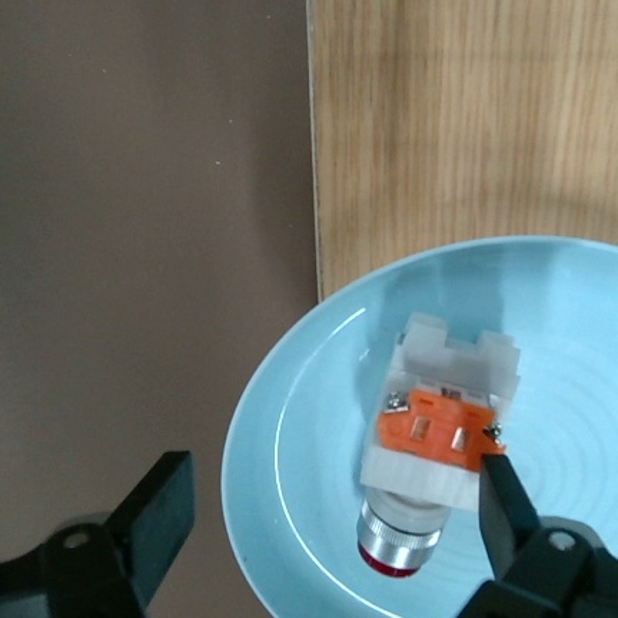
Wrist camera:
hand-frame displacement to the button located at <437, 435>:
3 centimeters right, then 2 centimeters up, then 0 centimeters back
